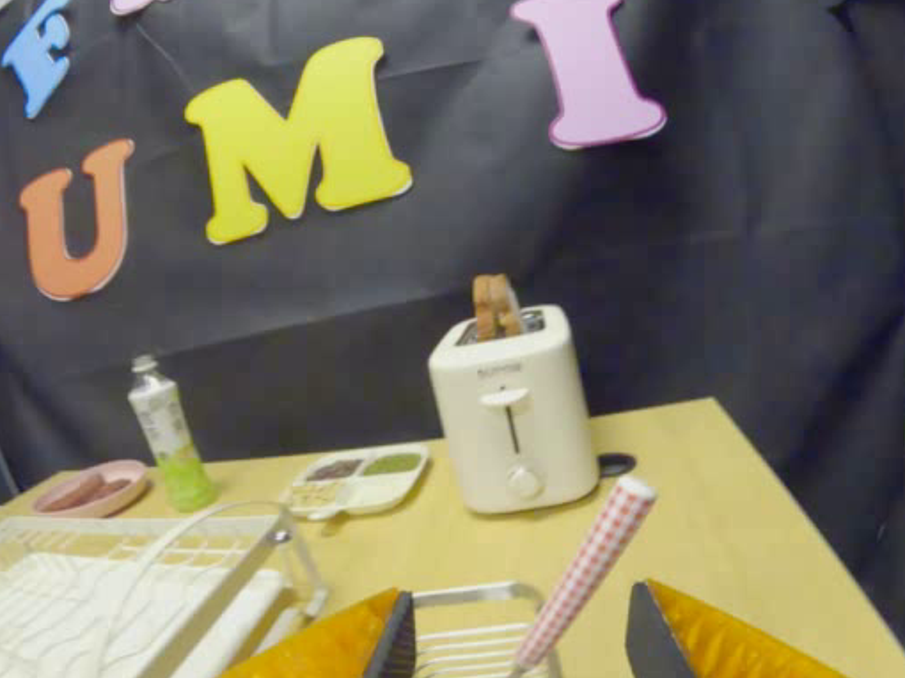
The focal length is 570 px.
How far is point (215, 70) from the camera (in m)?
0.642
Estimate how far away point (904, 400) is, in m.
0.686
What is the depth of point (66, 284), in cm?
73.3
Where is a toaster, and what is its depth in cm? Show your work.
Position in the image: (510, 387)
Endpoints: (442, 427), (583, 397)
Apparent span = sqrt((583 - 442)^2 + (427 - 397)^2) = 144 px
Actual span: about 11.8 cm
Distance = focal length * actual span / apparent span = 570 * 11.8 / 144 = 46.7 cm
